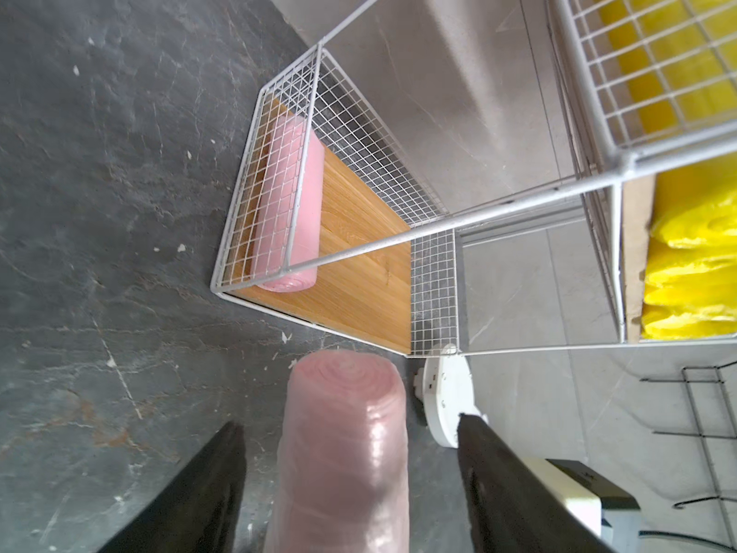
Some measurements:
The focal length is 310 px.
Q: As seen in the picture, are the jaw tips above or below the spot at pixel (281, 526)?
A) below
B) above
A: B
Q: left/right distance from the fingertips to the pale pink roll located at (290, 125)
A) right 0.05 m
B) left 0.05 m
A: B
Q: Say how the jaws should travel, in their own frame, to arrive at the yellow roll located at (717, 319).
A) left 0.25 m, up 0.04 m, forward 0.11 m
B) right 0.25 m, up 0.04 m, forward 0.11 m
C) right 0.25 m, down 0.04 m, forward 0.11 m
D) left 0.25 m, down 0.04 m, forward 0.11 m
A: C
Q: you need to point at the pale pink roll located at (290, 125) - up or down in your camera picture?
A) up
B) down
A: A
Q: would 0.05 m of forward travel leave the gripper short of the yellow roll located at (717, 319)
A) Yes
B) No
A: A
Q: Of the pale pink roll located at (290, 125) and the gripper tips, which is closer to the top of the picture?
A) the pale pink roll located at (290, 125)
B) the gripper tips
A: A
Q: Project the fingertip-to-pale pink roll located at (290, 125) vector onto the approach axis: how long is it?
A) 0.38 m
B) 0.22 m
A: B
